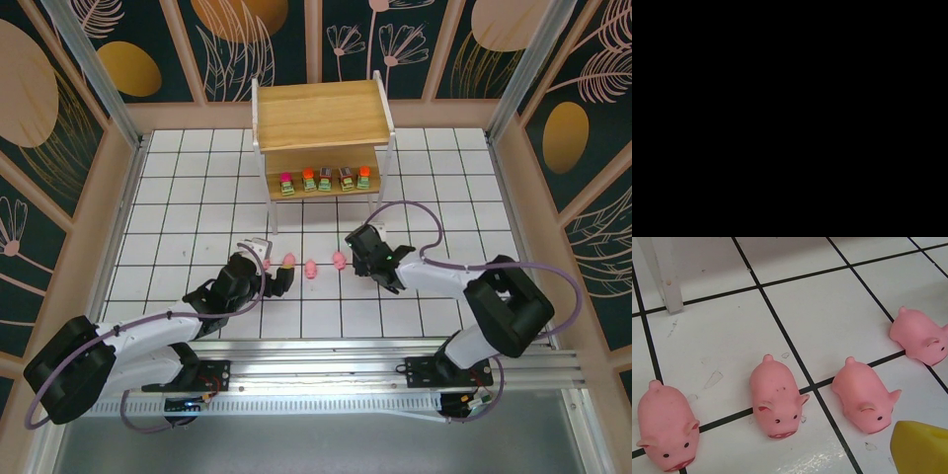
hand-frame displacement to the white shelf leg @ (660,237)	Left: 5.6 cm / up: 5.3 cm / forward: 9.4 cm
